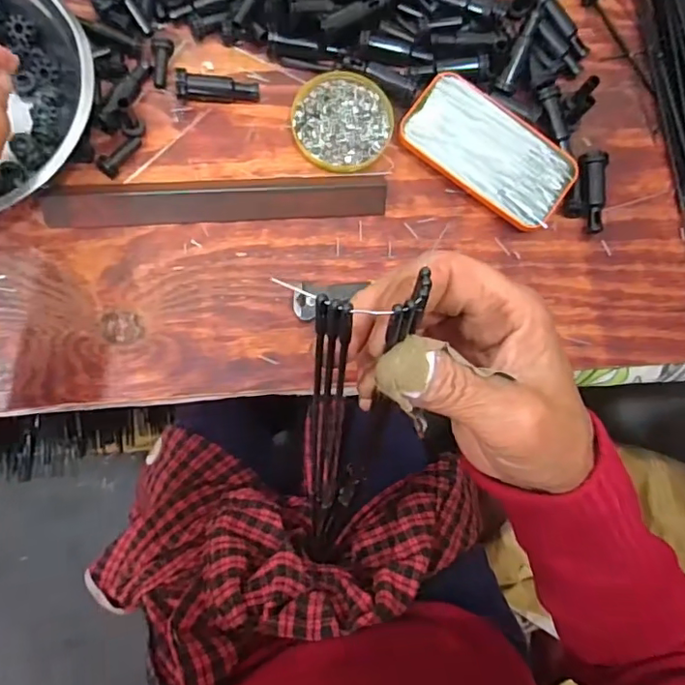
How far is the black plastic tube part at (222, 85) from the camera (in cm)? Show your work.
Edges: (175, 83), (260, 98)
Real size ≈ 7.1 cm
Apparent size = √((260 - 175)² + (98 - 83)²) = 86 px
Focal length ≈ 560 px
Distance = focal length × real size / apparent size = 560 × 7.1 / 86 = 46.2 cm
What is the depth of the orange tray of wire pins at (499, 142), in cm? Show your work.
Edges: (417, 98), (562, 202)
Real size ≈ 15.0 cm
Apparent size = √((562 - 417)² + (202 - 98)²) = 178 px
Distance = focal length × real size / apparent size = 560 × 15.0 / 178 = 47.2 cm
